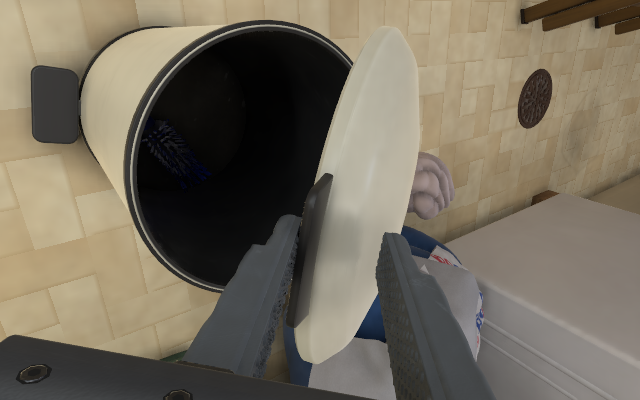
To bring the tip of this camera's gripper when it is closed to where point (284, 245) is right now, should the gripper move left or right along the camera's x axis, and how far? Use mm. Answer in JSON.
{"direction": "left", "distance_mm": 24}

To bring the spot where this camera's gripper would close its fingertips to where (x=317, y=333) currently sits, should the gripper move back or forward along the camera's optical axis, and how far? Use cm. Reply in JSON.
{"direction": "forward", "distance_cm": 2.3}

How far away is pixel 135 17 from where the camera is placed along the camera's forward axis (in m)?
0.565

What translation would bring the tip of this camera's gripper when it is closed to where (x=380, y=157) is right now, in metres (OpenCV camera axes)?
(0.022, -0.046, 0.007)

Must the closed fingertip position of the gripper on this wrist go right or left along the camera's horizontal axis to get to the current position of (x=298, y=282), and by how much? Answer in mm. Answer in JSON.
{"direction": "left", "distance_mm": 20}

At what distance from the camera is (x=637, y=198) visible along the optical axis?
160.0 cm

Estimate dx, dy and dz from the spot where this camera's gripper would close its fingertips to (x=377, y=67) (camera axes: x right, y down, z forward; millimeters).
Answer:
(21, -95, 12)

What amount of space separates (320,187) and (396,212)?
0.288 feet

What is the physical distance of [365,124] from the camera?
206 mm

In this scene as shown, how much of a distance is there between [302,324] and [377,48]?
0.157 metres

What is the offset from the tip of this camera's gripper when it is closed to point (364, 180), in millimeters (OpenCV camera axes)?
(13, -33, 0)

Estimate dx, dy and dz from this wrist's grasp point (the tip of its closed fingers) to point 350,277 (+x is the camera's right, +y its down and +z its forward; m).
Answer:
(0.007, 0.018, 0.013)

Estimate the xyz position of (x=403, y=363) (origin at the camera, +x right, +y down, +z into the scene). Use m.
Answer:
(0.025, 0.049, 0.121)

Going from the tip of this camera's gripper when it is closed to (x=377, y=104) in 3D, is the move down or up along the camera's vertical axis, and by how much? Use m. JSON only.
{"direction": "up", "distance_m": 0.073}

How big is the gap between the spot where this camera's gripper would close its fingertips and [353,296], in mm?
42

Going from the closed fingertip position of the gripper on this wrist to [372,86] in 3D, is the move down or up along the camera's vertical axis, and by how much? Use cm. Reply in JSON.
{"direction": "up", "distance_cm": 8.3}

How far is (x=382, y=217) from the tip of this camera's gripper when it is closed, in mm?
40

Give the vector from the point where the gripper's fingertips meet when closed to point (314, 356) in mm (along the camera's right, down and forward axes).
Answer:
(-13, 73, 44)

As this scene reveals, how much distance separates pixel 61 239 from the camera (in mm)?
600
